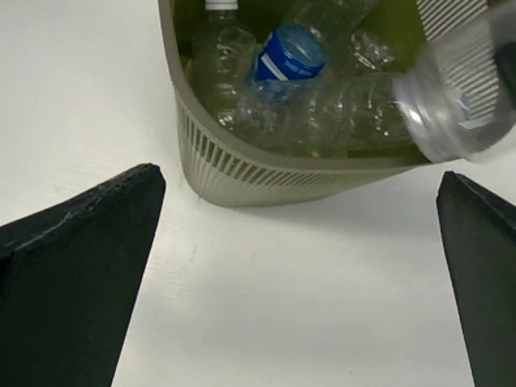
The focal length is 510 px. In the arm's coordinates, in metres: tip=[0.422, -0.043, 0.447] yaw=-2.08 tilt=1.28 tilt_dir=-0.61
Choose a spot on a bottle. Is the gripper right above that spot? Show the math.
Bottle: pixel (222, 43)
Spot straight below the gripper: (181, 281)
Gap right in the image ≈ 0.007 m
Gap up in the image ≈ 0.210 m
Image right, in the arm's axes = (cos(yaw), sin(yaw)) = (cos(-2.08), sin(-2.08)) = (-0.487, -0.873)
Image up, in the arm's axes = (-sin(yaw), cos(yaw)) = (0.873, -0.487)
Move = gap right × image right + gap up × image up = 0.007 × (-0.487, -0.873) + 0.210 × (0.873, -0.487) = (0.180, -0.108) m
New position = tip + move = (0.422, -0.043) + (0.180, -0.108) = (0.602, -0.151) m
Distance to move = √(0.180² + (-0.108)²) = 0.210 m
Lined up (within 0.02 m)? 0.210 ≥ 0.02, so no
